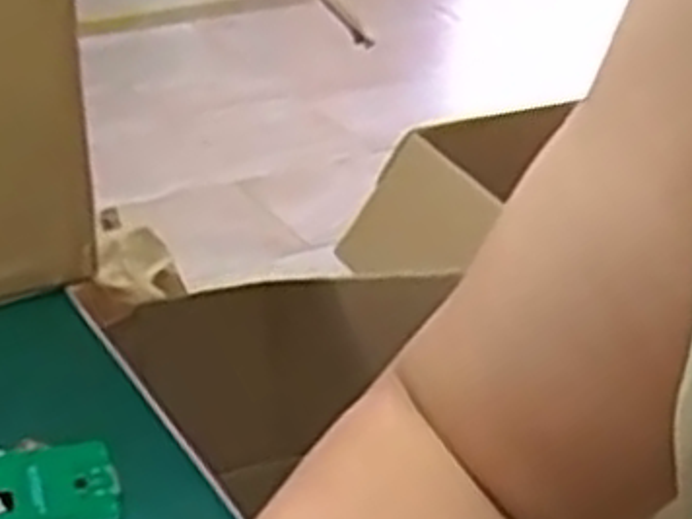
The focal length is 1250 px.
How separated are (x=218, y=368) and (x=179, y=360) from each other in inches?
1.23

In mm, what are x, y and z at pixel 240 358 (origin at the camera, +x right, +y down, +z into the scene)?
(-75, 73, 910)

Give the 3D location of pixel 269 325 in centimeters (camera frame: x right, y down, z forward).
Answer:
(-5.4, 4.9, 90.9)

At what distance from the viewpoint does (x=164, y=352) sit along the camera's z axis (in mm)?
881

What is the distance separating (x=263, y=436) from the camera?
948 millimetres

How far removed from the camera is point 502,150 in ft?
5.34

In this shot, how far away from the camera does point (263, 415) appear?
0.94m

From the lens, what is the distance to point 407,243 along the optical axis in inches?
62.10

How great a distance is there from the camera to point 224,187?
7.922 ft

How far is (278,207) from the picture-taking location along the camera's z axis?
2375 millimetres

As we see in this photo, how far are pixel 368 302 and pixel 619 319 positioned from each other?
0.65 meters

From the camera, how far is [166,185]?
240.6 cm

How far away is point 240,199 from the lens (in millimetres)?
2385

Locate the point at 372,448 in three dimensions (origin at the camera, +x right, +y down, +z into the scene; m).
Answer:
(0.008, 0.052, 0.339)
